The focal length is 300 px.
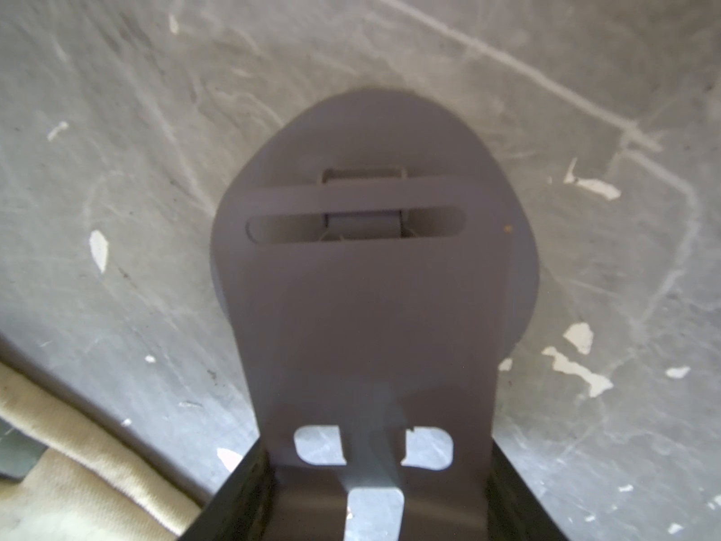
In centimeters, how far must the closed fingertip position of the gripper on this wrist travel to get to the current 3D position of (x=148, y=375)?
7.4

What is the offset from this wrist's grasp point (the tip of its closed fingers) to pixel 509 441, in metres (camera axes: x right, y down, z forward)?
(0.045, 0.000, 0.001)

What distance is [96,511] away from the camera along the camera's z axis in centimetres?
10.1

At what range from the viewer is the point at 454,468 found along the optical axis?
0.069 meters

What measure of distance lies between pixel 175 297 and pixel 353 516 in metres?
0.096

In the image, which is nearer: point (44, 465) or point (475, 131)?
point (475, 131)

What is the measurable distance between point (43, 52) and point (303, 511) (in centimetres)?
11.3

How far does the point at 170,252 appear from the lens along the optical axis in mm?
85

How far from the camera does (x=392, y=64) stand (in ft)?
0.218

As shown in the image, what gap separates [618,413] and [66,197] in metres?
0.166

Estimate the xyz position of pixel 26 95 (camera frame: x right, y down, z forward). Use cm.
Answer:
(-7.9, -3.8, 7.5)

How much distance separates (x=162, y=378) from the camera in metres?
0.099

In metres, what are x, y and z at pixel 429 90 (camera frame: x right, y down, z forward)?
(0.016, -0.037, 0.067)

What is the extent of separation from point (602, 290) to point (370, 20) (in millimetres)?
83

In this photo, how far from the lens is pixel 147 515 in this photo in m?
0.106

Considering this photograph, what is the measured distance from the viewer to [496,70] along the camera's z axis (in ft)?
0.213

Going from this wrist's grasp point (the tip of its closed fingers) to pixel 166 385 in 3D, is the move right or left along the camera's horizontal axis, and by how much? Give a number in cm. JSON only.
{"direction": "left", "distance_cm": 6.6}

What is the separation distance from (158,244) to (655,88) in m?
0.123

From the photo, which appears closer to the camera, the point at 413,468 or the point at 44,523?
the point at 413,468

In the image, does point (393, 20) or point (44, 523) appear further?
point (44, 523)

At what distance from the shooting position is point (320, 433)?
87mm

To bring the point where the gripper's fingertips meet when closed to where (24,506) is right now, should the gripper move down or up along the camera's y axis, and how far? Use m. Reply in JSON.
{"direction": "down", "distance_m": 0.019}

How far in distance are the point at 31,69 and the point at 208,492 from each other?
0.423 feet

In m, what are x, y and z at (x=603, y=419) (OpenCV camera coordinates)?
(0.075, 0.043, 0.091)

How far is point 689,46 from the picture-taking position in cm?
6.0
